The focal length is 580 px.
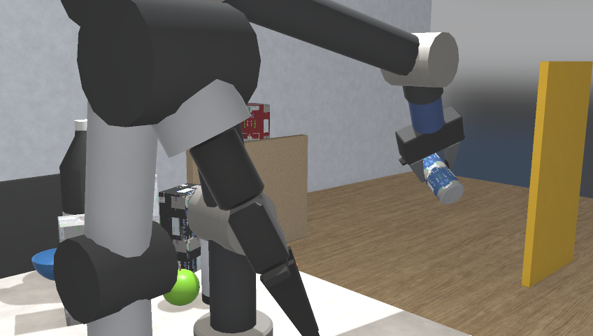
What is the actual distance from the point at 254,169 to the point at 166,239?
0.275 metres

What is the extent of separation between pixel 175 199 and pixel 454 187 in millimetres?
533

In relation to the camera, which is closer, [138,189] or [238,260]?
[138,189]

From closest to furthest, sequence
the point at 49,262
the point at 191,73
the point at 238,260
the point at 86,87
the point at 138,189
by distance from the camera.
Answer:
the point at 191,73 < the point at 86,87 < the point at 138,189 < the point at 238,260 < the point at 49,262

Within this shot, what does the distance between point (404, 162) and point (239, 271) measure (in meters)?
0.439

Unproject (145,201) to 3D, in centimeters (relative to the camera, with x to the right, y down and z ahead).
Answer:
(-17.3, 3.8, 66.3)

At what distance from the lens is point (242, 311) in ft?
2.674

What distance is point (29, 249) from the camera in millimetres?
1388

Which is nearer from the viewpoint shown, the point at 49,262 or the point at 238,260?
the point at 238,260

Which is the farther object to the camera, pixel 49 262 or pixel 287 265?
pixel 49 262

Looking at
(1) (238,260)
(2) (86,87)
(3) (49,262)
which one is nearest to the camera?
(2) (86,87)

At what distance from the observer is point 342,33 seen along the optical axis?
82.7 centimetres

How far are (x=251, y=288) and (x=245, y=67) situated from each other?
430mm

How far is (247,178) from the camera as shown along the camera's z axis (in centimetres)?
47.4

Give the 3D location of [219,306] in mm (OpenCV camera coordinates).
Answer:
(-108, 195, 813)

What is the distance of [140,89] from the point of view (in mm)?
417

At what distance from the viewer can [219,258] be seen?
80.0 cm

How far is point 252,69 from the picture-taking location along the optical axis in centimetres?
48.1

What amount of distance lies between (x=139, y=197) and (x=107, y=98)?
0.228 metres

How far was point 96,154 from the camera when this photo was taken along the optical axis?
0.631 metres

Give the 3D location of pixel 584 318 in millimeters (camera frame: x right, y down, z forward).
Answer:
(1304, 680, 2612)

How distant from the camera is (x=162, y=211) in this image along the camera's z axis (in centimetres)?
112.0

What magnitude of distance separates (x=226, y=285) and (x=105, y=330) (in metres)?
0.179
